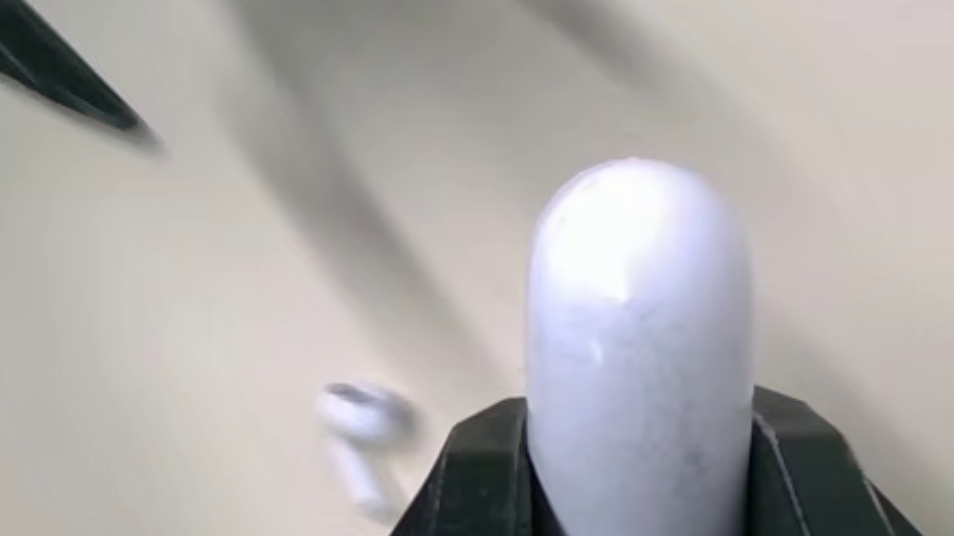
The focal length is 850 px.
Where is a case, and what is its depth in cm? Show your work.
Position in the image: (638, 395)
Endpoints: (526, 429), (750, 429)
Span in pixels = 750 - 526 = 224 px
Physical span: about 2.0 cm
Distance = focal length * physical span / span in pixels = 850 * 2.0 / 224 = 7.6 cm
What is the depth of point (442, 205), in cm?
21.6
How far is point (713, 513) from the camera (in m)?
0.073
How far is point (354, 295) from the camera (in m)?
0.213
